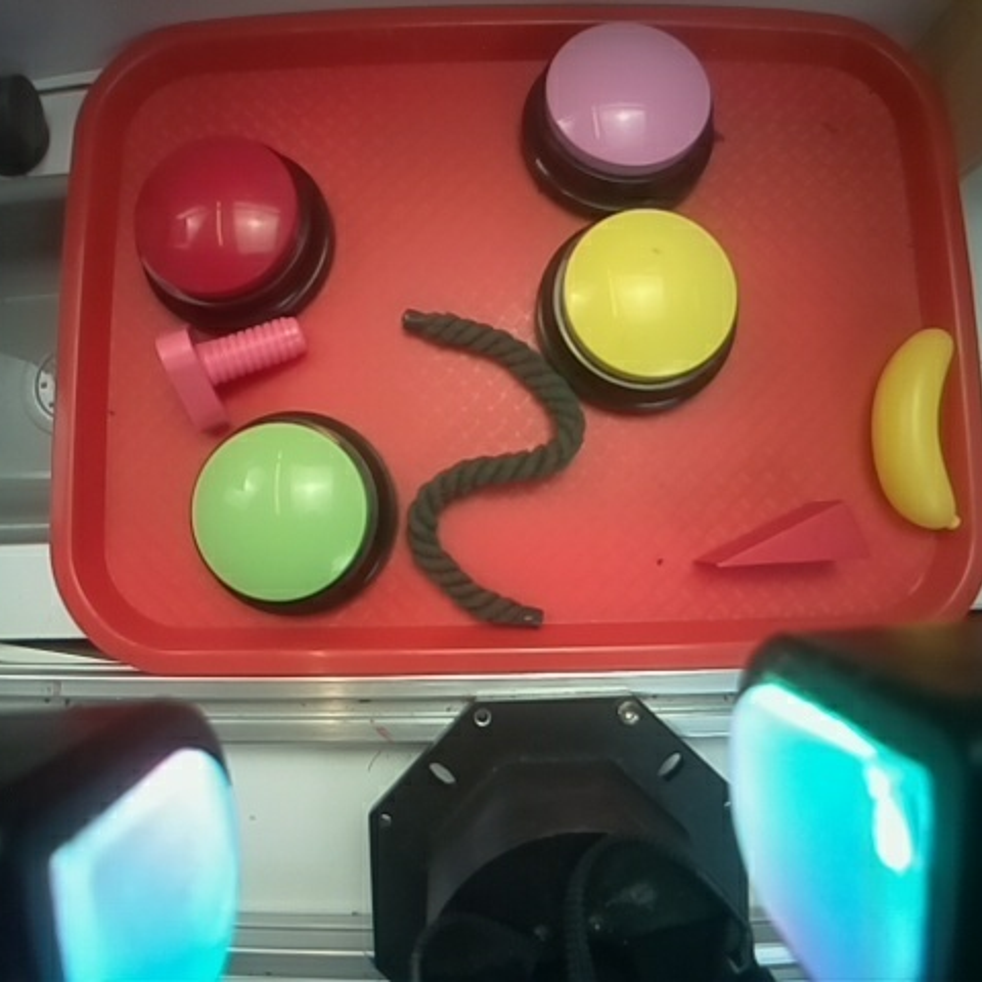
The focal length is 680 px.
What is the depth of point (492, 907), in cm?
20.1
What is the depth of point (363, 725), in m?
0.287
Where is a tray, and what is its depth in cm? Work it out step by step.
Location: (827, 189)
Edges: (60, 349), (974, 331)
Size in pixels = √((974 - 60)² + (349 - 331)²) = 914 px
Physical size ≈ 40.5 cm
Distance from the camera = focal length × physical size / size in pixels = 680 × 40.5 / 914 = 30.1 cm
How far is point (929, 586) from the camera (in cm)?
29.4
